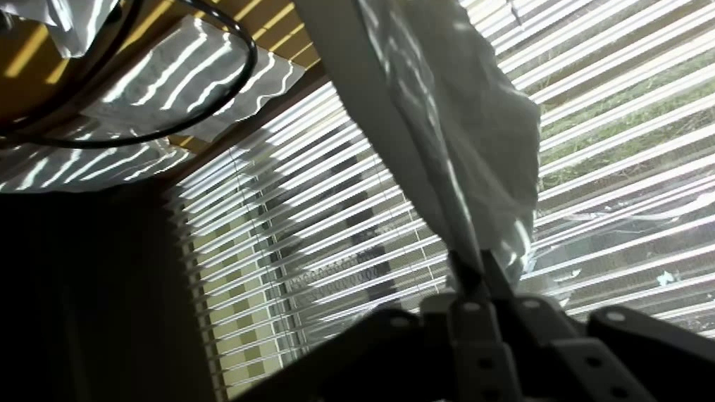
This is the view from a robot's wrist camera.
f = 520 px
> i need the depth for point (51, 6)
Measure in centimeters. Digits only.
36
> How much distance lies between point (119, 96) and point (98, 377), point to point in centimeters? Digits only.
60
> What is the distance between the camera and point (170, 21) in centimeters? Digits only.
44
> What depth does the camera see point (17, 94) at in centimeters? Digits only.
49
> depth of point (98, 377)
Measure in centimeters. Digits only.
90
